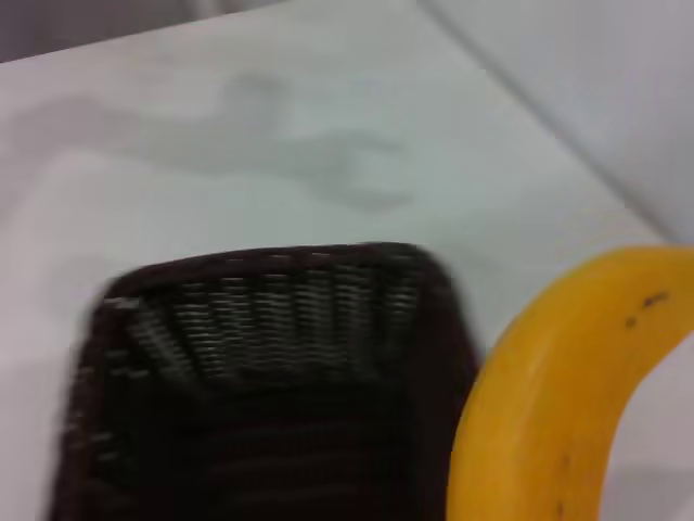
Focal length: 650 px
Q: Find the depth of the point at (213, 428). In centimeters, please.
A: Looks like 40.3 centimetres.
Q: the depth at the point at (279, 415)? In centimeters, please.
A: Close to 40.9 centimetres.
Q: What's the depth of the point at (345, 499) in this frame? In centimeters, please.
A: Around 37.6 centimetres.
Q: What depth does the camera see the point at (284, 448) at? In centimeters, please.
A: 39.5 centimetres or so.
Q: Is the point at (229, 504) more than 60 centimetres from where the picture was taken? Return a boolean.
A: false
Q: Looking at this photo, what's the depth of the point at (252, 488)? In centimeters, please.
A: It's 37.9 centimetres away.
